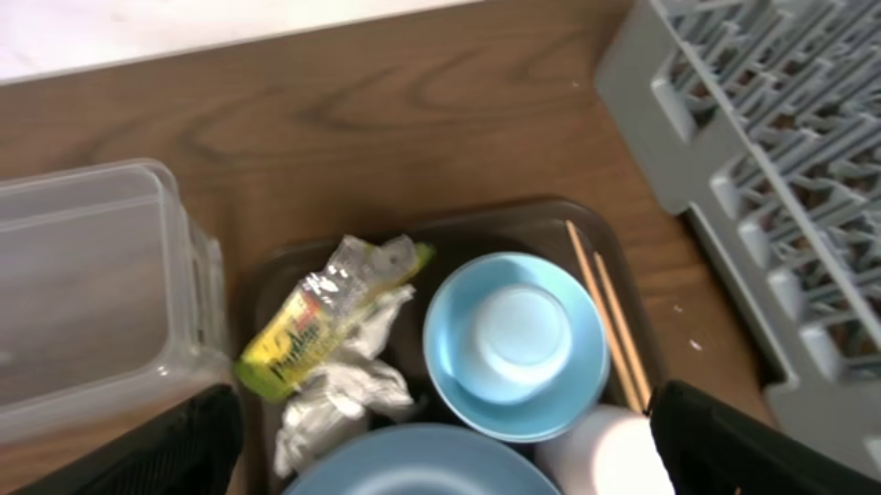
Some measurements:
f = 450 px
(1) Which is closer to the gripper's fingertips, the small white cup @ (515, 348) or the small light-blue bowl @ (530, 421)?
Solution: small white cup
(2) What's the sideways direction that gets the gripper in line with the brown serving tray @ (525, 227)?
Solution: right
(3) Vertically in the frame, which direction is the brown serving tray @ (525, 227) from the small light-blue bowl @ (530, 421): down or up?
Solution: up
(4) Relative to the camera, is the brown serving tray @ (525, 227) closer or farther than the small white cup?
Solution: farther
